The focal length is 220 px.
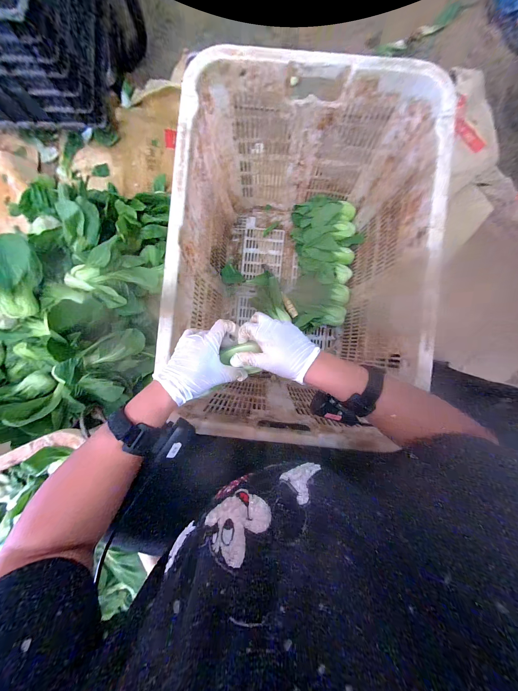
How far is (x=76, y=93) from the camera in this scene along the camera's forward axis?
1.850ft

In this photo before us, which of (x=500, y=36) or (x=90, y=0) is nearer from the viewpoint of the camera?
(x=90, y=0)

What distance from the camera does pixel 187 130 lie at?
1.278 feet

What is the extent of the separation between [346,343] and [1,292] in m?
0.88

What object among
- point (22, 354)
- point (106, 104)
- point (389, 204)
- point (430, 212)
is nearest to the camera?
point (430, 212)

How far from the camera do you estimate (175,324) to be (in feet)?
1.34

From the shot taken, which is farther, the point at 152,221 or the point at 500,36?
the point at 500,36

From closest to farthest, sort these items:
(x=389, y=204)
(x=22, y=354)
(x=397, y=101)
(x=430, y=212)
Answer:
(x=430, y=212) < (x=397, y=101) < (x=389, y=204) < (x=22, y=354)

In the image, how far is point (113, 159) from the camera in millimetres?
733

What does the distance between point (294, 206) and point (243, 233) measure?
18.5 cm

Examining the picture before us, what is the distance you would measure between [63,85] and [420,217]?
0.87m

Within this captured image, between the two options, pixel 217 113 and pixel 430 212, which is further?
pixel 217 113

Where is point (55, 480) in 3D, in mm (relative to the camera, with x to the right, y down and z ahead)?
(-225, 149, 248)

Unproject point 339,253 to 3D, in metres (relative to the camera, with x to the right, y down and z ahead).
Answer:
(0.244, -0.278, 0.675)

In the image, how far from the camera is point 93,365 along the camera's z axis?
55.5 centimetres

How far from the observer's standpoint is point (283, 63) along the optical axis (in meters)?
0.40

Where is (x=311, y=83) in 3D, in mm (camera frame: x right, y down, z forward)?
(99, -493, 421)

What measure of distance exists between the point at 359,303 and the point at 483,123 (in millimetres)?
471

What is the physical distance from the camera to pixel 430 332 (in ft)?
1.25

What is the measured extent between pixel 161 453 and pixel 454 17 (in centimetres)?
146.3

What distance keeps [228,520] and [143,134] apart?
1049mm

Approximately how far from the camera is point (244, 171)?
632 millimetres

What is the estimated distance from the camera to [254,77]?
1.365 feet
